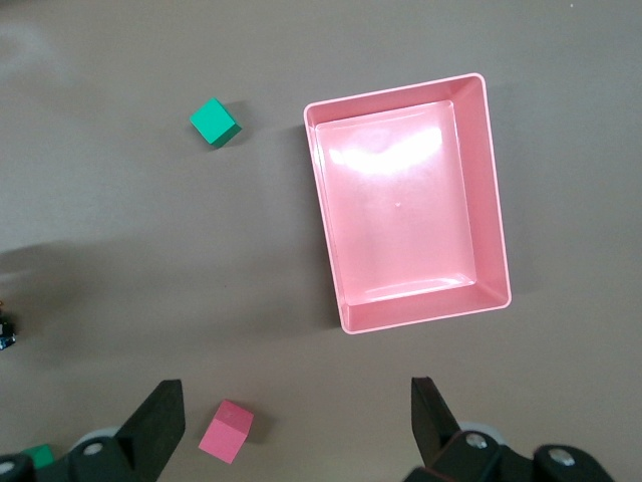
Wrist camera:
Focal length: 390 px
Give me the range from the camera to the point at [231, 194]. Answer in inches.
Answer:
24.6
So how far is the point at [231, 194] from the point at [411, 23], in inches?
Answer:
15.0
What distance separates the point at [625, 324] from the camera, in inches?
Answer:
25.2
How far away from the viewer does the point at [82, 42] sit, in inches?
Answer:
23.5
